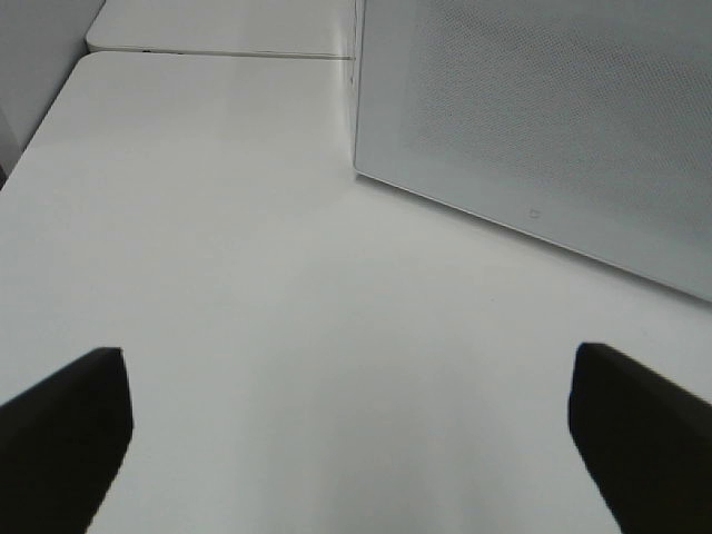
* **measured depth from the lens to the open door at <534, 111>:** 37.5cm
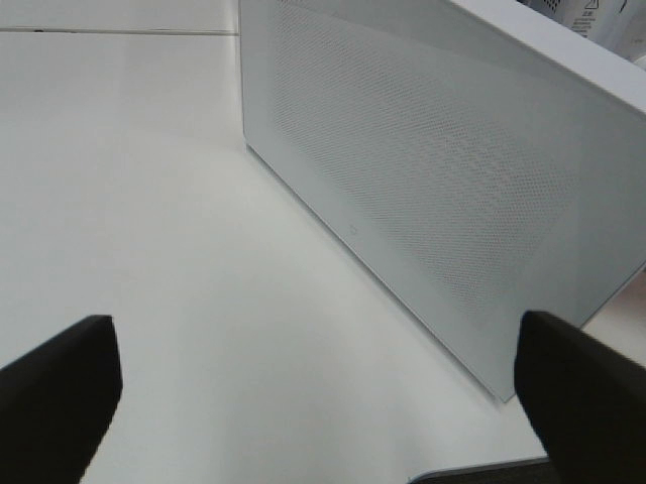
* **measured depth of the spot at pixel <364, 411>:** 36.5cm
